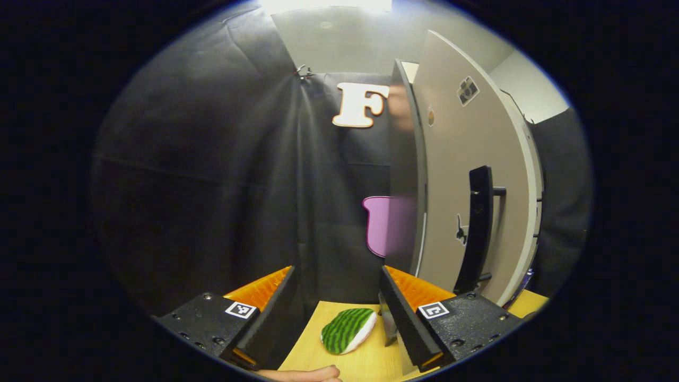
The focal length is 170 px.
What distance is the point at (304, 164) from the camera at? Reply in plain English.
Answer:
670 millimeters, roughly.
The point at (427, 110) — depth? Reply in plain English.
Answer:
289 millimeters from the camera.
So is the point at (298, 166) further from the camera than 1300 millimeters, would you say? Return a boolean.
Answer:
false
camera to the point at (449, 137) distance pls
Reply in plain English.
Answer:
I'd estimate 227 millimeters.
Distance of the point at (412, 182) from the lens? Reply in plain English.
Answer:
It's roughly 350 millimeters from the lens.
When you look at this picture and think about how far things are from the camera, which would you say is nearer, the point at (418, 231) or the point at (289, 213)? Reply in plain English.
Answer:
Closer: the point at (418, 231)
